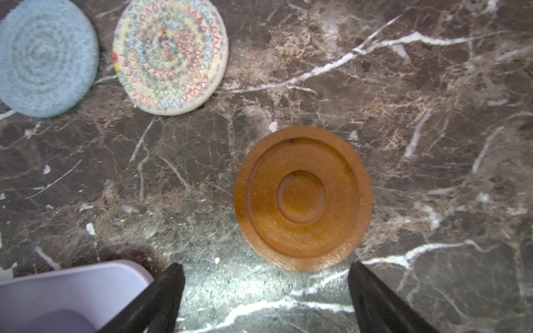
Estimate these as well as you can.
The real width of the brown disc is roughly 109 millimeters.
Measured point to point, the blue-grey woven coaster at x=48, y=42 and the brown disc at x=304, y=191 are 263 millimeters apart.
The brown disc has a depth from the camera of 156 millimeters.
